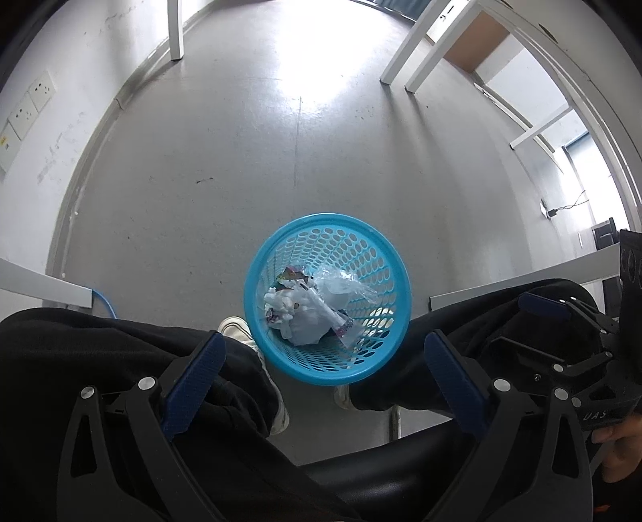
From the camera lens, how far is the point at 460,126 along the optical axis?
1.06m

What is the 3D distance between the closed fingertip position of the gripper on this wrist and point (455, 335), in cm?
25.2

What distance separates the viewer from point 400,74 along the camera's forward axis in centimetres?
102.8

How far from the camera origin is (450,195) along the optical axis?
2.812ft

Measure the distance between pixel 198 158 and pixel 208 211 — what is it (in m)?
0.18

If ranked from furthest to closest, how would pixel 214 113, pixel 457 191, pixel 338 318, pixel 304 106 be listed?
pixel 457 191 > pixel 304 106 > pixel 214 113 > pixel 338 318

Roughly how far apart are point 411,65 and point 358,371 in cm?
172.2

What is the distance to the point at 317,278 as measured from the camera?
52.4cm

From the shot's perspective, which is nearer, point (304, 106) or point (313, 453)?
point (313, 453)

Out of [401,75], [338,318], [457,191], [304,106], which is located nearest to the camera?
[338,318]

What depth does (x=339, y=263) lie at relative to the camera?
1.761ft

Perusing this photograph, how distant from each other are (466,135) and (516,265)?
0.73m

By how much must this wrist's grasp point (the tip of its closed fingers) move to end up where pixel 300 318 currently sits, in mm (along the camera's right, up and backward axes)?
(-50, -78, -398)

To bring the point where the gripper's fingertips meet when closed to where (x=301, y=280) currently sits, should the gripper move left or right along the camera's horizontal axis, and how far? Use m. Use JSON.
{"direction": "left", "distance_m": 0.047}

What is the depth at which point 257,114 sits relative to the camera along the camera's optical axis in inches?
27.31

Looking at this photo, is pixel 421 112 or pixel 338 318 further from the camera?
pixel 421 112

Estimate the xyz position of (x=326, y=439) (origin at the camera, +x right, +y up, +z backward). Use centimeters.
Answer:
(0.7, -44.4, -52.4)

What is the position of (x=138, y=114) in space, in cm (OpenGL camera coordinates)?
(-66.3, 54.4, -56.6)

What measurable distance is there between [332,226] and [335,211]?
29.7cm

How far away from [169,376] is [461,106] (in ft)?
5.86

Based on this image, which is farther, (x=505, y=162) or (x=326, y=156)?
(x=505, y=162)

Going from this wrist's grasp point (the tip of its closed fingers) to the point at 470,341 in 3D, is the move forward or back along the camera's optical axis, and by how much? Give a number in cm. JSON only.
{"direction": "forward", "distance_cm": 13.4}

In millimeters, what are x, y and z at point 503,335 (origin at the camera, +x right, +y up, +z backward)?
(204, -79, -219)

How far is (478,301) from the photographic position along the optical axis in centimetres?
30.4

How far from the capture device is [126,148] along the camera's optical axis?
1.754 ft

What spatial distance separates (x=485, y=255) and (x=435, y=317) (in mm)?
691

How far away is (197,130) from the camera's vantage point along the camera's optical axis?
2.035 feet
